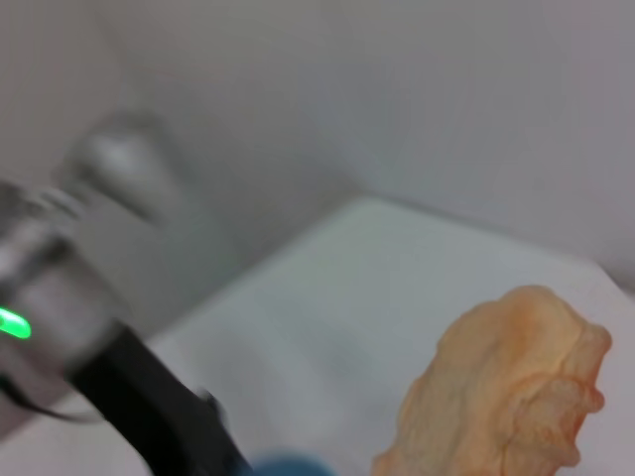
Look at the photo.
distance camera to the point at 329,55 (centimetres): 72.3
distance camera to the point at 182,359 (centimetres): 71.3
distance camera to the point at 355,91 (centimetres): 72.9
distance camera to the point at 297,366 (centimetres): 61.3
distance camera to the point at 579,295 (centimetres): 53.9
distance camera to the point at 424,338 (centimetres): 57.1
